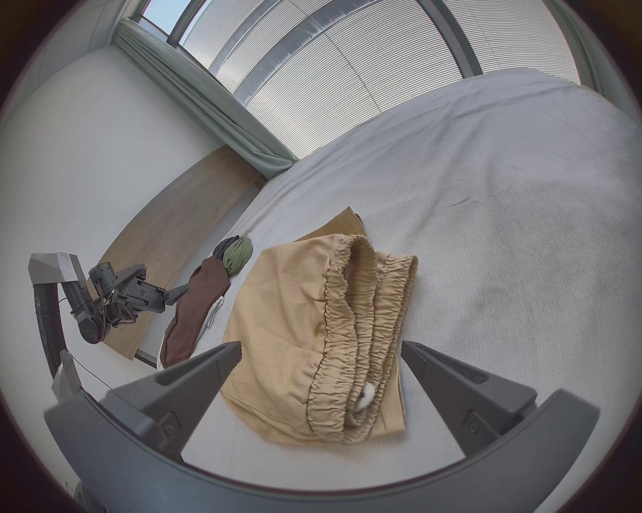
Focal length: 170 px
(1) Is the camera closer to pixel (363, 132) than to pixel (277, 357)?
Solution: no
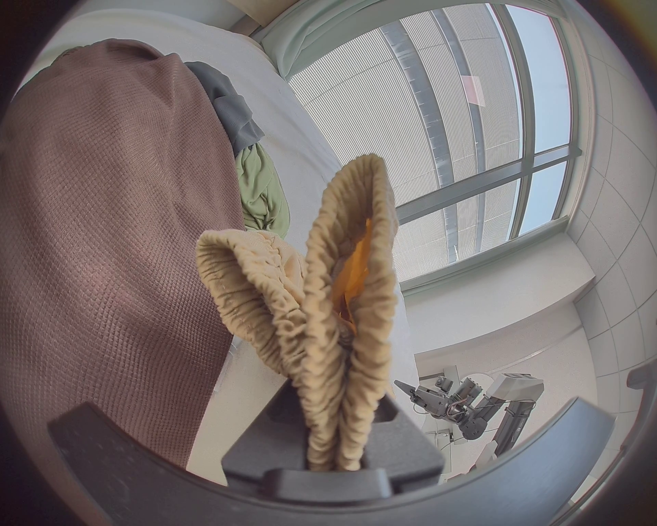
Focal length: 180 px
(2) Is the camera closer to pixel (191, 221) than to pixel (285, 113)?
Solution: yes
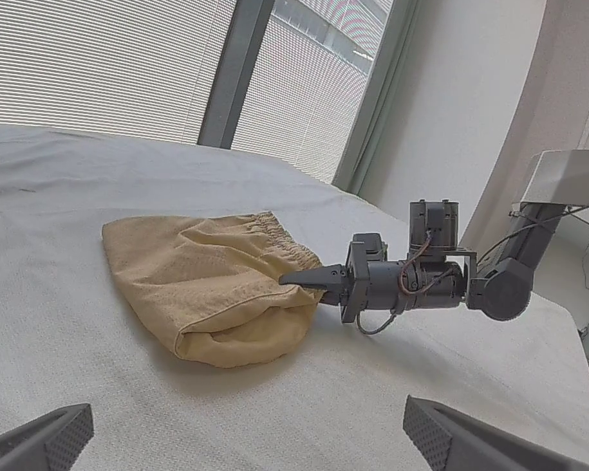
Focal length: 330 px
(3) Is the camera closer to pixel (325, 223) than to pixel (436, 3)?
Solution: yes
